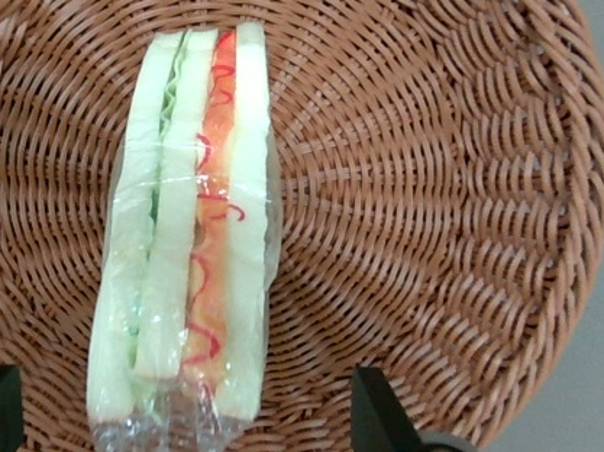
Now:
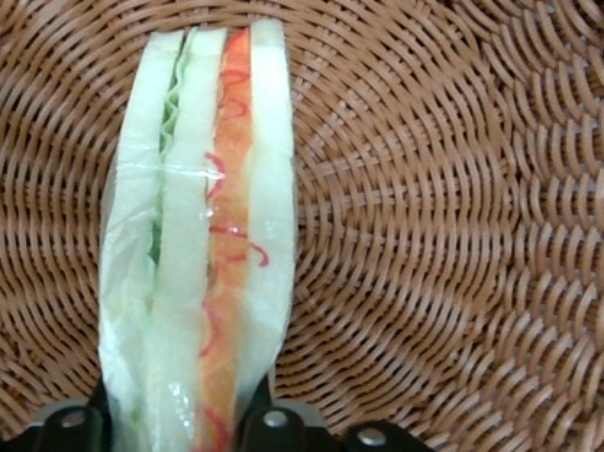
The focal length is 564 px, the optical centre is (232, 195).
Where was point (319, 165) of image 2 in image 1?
[298, 145]
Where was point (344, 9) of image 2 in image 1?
[321, 14]
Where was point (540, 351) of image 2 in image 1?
[480, 305]
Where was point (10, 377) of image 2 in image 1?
[27, 327]
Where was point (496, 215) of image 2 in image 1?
[447, 191]
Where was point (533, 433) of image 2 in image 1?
[472, 372]
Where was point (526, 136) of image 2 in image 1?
[472, 125]
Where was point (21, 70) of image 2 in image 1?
[44, 59]
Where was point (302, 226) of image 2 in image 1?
[283, 197]
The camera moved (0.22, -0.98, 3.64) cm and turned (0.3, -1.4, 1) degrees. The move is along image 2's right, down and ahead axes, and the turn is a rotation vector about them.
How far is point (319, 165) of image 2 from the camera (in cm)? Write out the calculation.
In image 1: (298, 145)
Lens distortion: small
Corrected for the turn = (298, 145) rotated by (-0.3, 1.4, -1) degrees = (311, 147)
Disparity in y = 147 - 165 = -18 px
Pixels from centre = 147 - 195 = -48 px
Depth = (focal length * move down - pixels from centre * move ahead) / disparity = (564 * (-0.98) - (-48) * 3.64) / (-18) = (-552.72 - (-174.72)) / (-18) = -378 / (-18) = 21.0 cm
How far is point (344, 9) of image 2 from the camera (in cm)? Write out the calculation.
In image 1: (321, 14)
Lens distortion: small
Corrected for the turn = (321, 14) rotated by (-0.3, 1.4, -1) degrees = (332, 15)
Disparity in x = 332 - 344 = -12 px
Pixels from centre = 332 - 232 = 100 px
Depth = (focal length * move right - pixels from centre * move ahead) / disparity = (564 * 0.22 - 100 * 3.64) / (-12) = (124.08 - 364) / (-12) = -239.92 / (-12) = 20.0 cm
